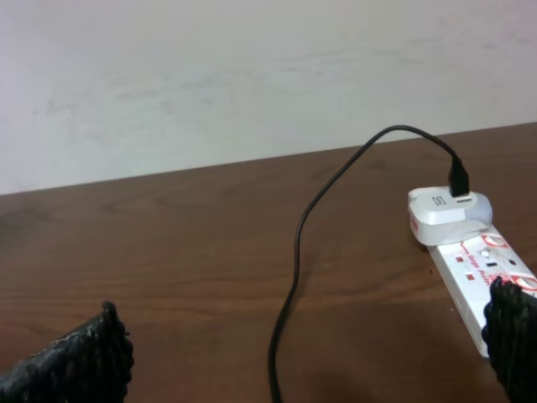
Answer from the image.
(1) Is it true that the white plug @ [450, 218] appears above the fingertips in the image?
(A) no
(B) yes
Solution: (B)
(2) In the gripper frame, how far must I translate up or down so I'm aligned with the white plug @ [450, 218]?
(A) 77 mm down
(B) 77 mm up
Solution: (A)
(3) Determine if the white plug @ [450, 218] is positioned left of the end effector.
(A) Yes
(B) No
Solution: (B)
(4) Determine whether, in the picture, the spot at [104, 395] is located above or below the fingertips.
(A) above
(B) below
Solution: (B)
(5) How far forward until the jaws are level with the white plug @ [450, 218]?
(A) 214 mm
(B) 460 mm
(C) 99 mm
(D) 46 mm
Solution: (A)
